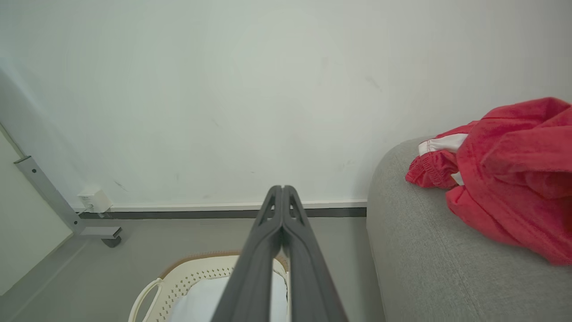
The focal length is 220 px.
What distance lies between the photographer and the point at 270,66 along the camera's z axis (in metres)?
0.527

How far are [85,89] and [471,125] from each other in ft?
3.062

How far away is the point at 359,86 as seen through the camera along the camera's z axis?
1.710ft

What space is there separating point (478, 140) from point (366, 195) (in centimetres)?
47.5

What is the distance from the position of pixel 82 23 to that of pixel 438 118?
37.17 inches

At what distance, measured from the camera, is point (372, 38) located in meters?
0.464

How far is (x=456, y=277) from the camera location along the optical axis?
217mm

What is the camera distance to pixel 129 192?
847 mm

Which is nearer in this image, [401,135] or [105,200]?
[401,135]

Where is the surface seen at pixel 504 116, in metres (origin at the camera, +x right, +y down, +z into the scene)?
(0.230, -0.066, 0.216)

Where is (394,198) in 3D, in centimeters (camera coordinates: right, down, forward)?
(18.5, 3.2, 36.5)

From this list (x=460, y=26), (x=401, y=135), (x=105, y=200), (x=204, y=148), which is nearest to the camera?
(x=460, y=26)

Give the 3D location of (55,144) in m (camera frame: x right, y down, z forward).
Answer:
(-0.848, -0.129, 0.770)

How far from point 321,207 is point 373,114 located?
13.13 inches

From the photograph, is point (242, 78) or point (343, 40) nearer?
point (343, 40)

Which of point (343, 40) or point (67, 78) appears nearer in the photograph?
point (343, 40)

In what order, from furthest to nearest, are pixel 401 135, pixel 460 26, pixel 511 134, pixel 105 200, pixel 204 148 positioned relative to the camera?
pixel 105 200 > pixel 204 148 > pixel 401 135 > pixel 460 26 > pixel 511 134

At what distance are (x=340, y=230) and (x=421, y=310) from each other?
1.555ft

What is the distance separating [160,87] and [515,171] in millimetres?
728

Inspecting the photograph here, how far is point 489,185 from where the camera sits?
0.205 meters

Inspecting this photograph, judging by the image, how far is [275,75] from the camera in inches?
21.14

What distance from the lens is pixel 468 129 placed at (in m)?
0.258

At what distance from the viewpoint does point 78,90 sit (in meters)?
0.636
